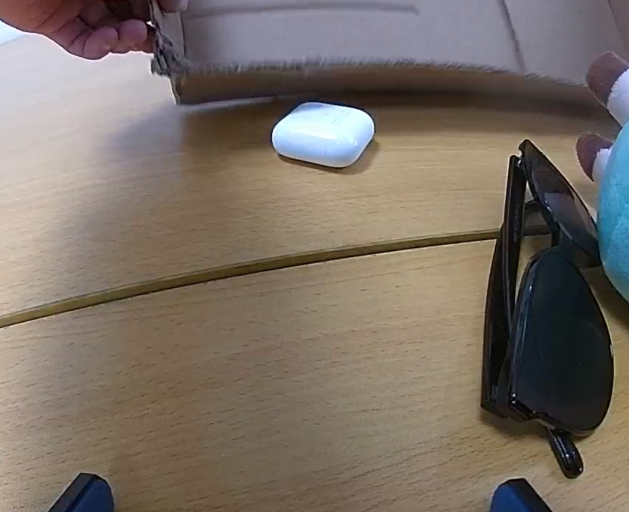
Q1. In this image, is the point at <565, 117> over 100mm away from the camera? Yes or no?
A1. Yes

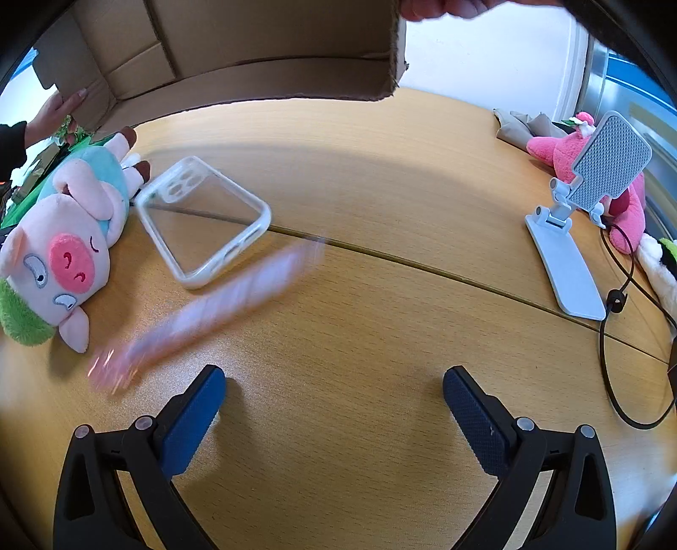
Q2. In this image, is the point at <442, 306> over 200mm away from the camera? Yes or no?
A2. No

